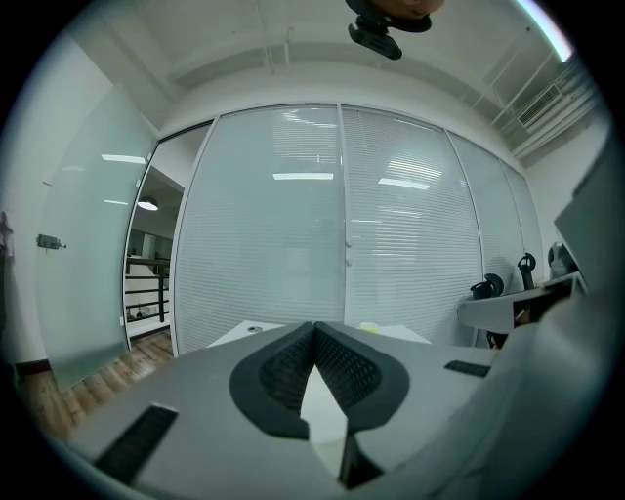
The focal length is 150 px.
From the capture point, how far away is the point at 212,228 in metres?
0.797

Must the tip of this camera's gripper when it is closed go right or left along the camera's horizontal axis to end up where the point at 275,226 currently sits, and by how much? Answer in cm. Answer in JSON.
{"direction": "left", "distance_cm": 19.9}

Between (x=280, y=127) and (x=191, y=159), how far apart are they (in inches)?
37.17

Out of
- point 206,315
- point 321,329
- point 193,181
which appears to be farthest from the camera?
point 193,181

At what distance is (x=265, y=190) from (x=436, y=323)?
1.315 m

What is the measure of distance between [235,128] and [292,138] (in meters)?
0.525

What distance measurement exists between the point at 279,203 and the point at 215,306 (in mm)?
698

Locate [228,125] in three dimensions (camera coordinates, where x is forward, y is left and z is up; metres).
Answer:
(0.932, 0.702, 1.042)

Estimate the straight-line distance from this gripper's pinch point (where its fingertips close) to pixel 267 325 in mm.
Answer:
627

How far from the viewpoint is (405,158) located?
839 millimetres

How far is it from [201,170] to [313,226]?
948 mm

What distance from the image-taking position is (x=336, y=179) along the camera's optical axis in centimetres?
81.7

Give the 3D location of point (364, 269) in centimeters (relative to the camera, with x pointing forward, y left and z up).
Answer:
(73.8, -27.9, -10.8)

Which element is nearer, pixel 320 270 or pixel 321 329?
pixel 321 329

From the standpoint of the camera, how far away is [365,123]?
0.889m

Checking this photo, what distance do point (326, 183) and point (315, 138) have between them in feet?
1.254

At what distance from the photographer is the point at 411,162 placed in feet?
2.737

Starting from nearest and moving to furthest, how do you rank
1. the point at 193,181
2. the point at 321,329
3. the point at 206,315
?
the point at 321,329
the point at 206,315
the point at 193,181

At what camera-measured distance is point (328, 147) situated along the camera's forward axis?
855mm

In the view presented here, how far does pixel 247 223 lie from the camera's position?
2.599ft

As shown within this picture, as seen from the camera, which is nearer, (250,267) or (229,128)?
(250,267)

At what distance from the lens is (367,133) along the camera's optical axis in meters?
0.873

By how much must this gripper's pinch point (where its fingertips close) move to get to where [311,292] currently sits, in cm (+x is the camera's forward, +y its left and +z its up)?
(61.8, 0.8, -17.1)

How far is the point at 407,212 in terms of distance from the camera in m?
0.781

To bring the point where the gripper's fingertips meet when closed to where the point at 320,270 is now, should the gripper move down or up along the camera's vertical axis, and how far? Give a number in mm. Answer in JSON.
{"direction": "down", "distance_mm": 62}

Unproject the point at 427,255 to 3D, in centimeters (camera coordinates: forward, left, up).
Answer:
(74.2, -68.8, -4.2)
